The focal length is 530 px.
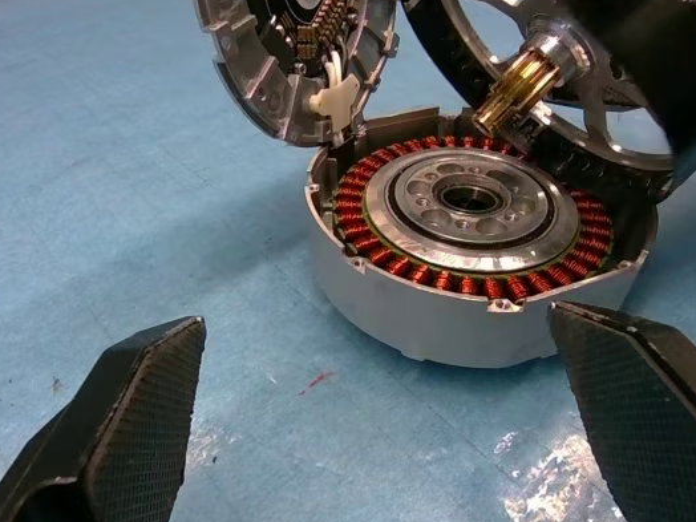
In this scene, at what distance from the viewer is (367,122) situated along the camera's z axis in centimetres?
16.3

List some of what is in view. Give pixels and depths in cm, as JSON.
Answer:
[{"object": "motor housing", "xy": [473, 264], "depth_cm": 12.8}]

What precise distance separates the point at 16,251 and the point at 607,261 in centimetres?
17.7

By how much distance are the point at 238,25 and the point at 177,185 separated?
93mm

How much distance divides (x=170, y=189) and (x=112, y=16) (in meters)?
0.20

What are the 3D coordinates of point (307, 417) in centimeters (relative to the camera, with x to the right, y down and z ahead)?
(-1.0, 3.8, 12.7)

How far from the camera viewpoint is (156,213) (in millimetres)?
184

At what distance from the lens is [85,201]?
18.8cm

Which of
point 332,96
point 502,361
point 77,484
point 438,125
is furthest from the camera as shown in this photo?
point 438,125

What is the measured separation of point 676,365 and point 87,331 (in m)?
0.14

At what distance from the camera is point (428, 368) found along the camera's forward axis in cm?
13.8

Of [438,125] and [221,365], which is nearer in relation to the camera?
[221,365]

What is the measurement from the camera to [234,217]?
7.18 inches

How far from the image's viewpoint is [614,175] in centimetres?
14.4

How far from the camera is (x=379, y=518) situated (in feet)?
0.36

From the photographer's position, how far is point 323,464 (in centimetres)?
11.9

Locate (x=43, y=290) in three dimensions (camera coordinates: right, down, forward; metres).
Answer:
(-0.093, 0.009, 0.157)
